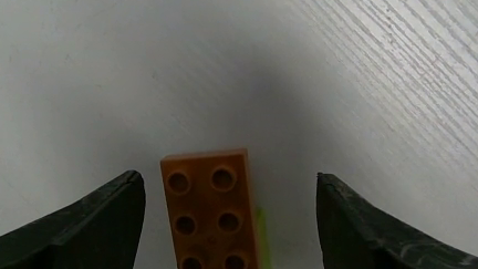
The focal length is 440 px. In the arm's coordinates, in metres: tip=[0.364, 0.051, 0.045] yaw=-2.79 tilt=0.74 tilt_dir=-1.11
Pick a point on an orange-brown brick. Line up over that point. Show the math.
Orange-brown brick: at (206, 185)
Going straight down, the gripper lands at: (230, 178)
Error right in the image ≈ -0.009 m
Error up in the image ≈ -0.003 m
Image right, in the arm's axes = (cos(yaw), sin(yaw)) = (cos(-2.79), sin(-2.79)) = (-0.939, -0.344)
Image up, in the arm's axes = (-sin(yaw), cos(yaw)) = (0.344, -0.939)
Move = error right × image right + error up × image up = -0.009 × (-0.939, -0.344) + (-0.003) × (0.344, -0.939) = (0.007, 0.006) m
Target = tip + move = (0.364, 0.051) + (0.007, 0.006) = (0.371, 0.057) m
Distance to move = √(0.007² + 0.006²) = 0.009 m
Lined up before the move (within 0.02 m)? 0.009 < 0.02, so yes
